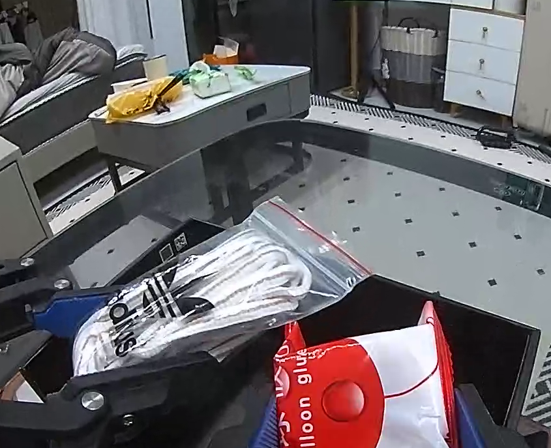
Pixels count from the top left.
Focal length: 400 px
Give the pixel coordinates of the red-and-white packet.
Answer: <375, 413>
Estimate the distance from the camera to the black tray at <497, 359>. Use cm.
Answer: 12 centimeters
